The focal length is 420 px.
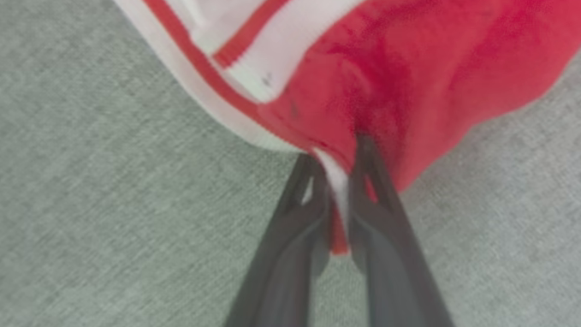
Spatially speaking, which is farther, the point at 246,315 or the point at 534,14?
the point at 534,14

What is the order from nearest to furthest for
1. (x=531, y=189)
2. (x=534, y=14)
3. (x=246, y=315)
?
(x=246, y=315) → (x=534, y=14) → (x=531, y=189)

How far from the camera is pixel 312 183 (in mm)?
96

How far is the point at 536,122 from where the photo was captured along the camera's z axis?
0.107 metres

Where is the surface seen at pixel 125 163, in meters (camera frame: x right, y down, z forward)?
(-0.043, -0.001, 0.119)

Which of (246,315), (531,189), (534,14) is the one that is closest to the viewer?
(246,315)

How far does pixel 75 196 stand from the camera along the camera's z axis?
0.124m

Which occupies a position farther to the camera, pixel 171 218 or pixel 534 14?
pixel 171 218

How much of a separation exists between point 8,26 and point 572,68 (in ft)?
0.479

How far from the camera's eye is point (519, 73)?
3.91 inches

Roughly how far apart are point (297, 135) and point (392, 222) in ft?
0.115

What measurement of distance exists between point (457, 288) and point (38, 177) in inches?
4.89

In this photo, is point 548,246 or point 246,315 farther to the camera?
point 548,246

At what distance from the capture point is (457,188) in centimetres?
11.5

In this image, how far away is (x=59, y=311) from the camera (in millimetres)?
137

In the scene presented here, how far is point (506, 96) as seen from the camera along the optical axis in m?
0.102

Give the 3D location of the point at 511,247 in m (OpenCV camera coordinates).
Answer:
(0.068, 0.027, 0.123)

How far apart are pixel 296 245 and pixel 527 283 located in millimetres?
94

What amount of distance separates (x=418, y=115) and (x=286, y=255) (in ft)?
0.168

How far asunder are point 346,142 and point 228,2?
0.044 meters

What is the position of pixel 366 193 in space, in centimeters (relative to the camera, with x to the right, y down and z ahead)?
(1.6, 0.6, 8.8)

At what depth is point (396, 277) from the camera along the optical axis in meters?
0.067

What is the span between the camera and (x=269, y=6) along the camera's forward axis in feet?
0.318
